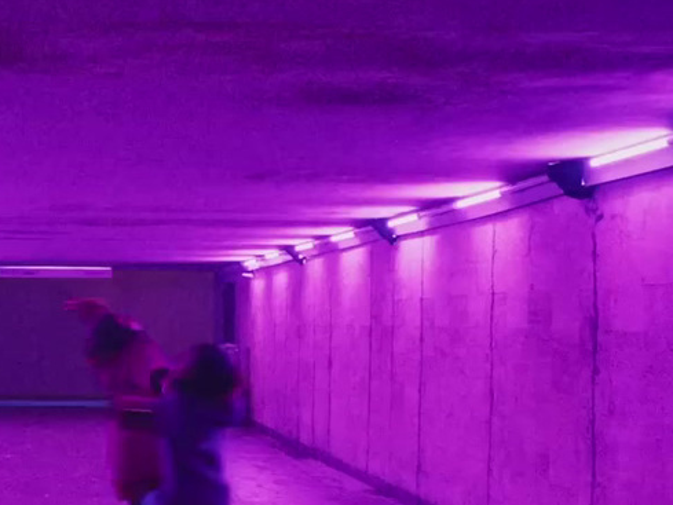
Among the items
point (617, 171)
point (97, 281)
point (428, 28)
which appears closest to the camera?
point (428, 28)

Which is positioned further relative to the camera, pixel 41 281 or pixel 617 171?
pixel 41 281

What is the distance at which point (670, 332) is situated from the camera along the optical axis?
25.1ft

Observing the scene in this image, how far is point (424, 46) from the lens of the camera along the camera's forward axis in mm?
5198

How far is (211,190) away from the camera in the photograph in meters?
10.2

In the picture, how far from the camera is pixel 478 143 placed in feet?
26.2

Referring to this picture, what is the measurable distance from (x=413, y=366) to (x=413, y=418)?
1.80 ft

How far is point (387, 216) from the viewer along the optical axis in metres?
12.8

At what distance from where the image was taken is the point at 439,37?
16.6 feet

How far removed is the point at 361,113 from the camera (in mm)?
6739

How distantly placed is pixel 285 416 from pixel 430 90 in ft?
44.1

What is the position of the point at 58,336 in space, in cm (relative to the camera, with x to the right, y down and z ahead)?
(-651, 194, 2642)

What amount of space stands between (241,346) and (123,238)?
8378 mm

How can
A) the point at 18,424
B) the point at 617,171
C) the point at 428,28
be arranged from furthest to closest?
1. the point at 18,424
2. the point at 617,171
3. the point at 428,28

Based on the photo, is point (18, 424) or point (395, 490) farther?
point (18, 424)

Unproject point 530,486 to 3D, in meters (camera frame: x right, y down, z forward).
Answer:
(1.50, 1.89, 9.63)

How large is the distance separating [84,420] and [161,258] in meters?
3.57

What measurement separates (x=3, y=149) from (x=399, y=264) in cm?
641

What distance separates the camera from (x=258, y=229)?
14.2 metres

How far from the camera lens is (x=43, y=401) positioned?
26182 millimetres

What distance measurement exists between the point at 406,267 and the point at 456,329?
1759 mm

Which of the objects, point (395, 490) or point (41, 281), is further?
point (41, 281)

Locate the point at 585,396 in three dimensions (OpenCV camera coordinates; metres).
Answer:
(1.72, 1.06, 8.78)
